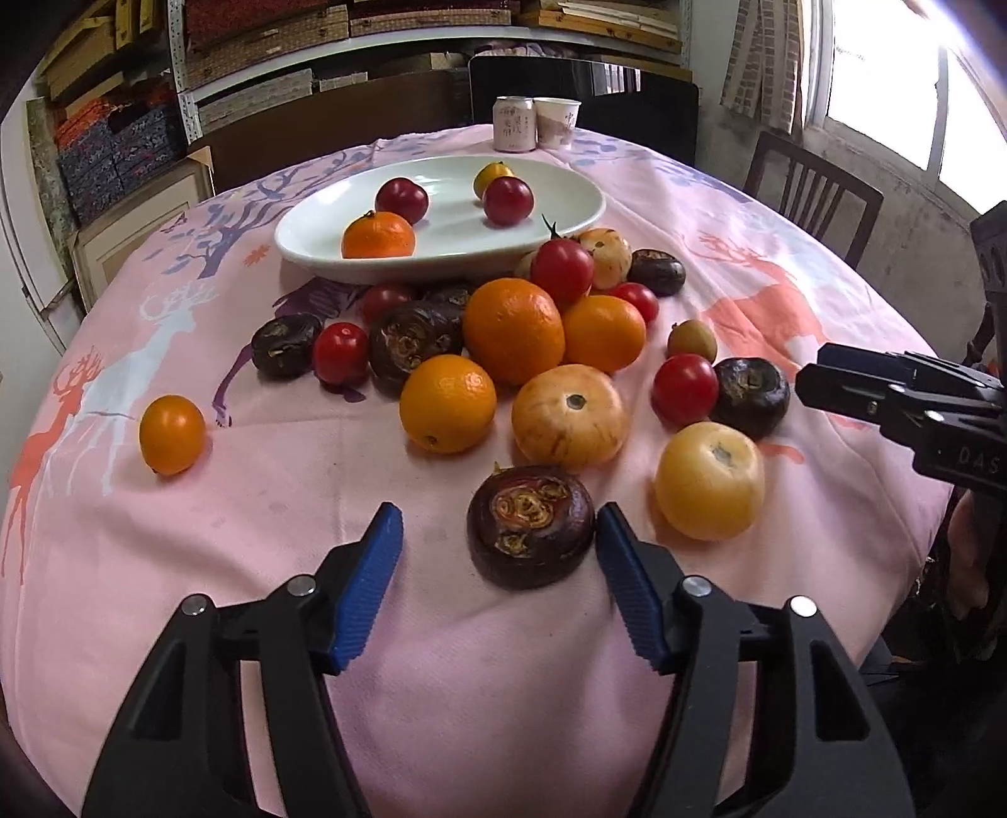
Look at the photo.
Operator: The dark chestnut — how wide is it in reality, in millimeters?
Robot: That'd be about 40 millimetres.
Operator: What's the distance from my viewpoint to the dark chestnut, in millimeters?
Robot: Depth: 110 millimetres.
